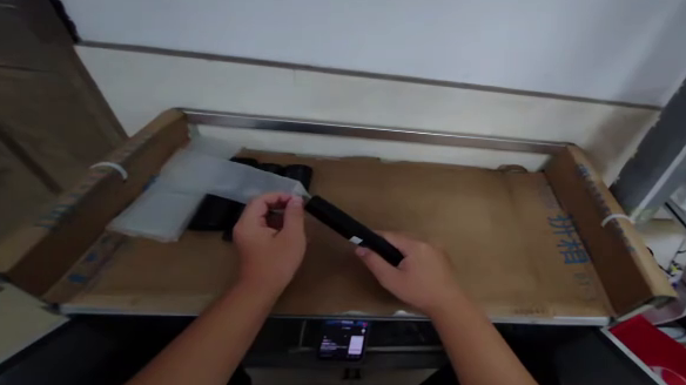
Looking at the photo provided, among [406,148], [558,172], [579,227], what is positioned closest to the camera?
[579,227]

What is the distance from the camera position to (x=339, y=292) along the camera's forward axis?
0.45 metres

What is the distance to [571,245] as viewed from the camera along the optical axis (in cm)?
47.4

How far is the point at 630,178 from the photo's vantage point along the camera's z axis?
0.43 meters

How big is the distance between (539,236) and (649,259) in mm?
155

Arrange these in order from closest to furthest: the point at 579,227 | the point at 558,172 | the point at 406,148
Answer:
1. the point at 579,227
2. the point at 558,172
3. the point at 406,148

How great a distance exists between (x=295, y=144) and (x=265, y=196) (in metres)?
0.25

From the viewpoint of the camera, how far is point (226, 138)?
0.66 meters

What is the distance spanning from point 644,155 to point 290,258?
1.530 feet

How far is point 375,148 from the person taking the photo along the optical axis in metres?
0.66

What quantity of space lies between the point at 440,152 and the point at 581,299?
0.37 metres

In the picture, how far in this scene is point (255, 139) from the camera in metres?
0.68

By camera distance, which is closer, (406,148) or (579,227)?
(579,227)

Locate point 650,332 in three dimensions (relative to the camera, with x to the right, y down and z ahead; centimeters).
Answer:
(67.0, 41.5, 71.9)

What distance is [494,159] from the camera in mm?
629

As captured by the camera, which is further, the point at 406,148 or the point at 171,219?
the point at 406,148

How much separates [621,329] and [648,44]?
771 millimetres

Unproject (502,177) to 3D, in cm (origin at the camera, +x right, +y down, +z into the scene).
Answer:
(27.6, -3.5, 60.3)

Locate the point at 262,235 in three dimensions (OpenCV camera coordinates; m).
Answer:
(-0.077, 0.057, 0.417)

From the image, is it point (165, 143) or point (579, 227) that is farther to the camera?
point (165, 143)

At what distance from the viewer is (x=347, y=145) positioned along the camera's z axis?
0.66m

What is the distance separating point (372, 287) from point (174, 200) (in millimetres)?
286

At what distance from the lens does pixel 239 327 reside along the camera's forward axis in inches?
14.78
